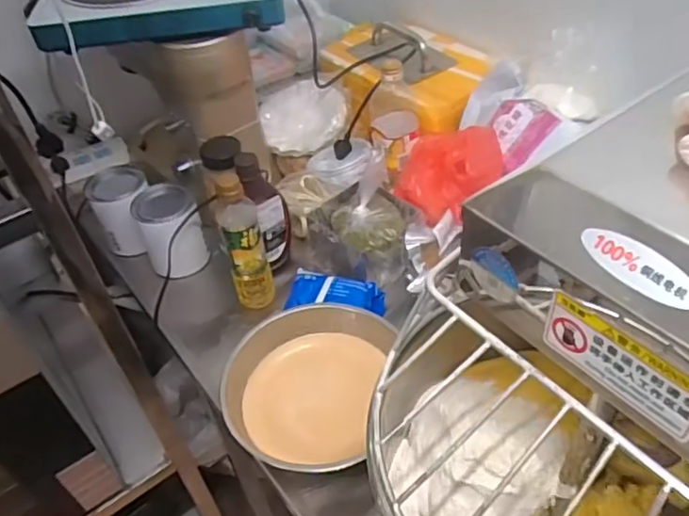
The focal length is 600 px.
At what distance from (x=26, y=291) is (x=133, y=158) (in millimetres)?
358

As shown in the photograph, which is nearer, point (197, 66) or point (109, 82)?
point (197, 66)

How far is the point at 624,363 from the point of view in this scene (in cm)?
33.3

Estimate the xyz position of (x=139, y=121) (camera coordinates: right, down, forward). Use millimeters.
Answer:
(-416, -276, 1209)

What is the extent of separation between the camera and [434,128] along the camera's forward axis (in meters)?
1.01

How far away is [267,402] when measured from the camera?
77.2 cm

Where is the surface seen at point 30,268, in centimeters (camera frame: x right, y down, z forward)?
(-67.7, 2.3, 128.9)

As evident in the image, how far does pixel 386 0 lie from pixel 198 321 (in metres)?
0.90

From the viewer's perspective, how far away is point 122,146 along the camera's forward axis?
4.011 ft

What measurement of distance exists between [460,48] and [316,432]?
0.77 metres

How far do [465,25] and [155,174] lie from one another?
78.0 centimetres

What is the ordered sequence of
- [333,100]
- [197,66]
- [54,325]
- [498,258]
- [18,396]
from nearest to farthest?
1. [498,258]
2. [18,396]
3. [197,66]
4. [333,100]
5. [54,325]

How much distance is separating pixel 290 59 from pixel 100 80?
0.38 metres

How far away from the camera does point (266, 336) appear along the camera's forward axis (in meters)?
0.80

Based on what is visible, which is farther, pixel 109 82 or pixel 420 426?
pixel 109 82

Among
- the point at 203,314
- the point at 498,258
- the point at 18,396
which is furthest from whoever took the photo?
the point at 203,314

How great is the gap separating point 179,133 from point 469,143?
498 millimetres

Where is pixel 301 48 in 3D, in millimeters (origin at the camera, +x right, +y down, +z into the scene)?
(-91, -439, 1250)

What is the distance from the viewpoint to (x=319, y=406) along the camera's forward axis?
0.79m

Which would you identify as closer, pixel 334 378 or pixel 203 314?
pixel 334 378

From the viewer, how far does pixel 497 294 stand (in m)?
0.40

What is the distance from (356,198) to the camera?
941 mm

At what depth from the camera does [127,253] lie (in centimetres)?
100.7
